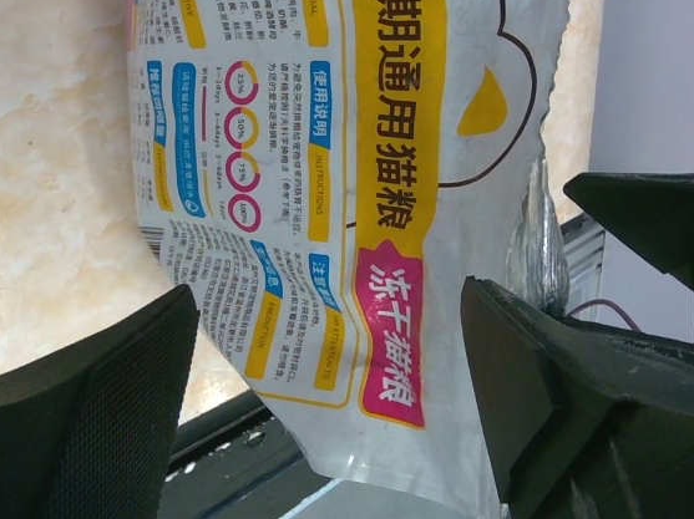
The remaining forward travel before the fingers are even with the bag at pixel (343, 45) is 107 millimeters.
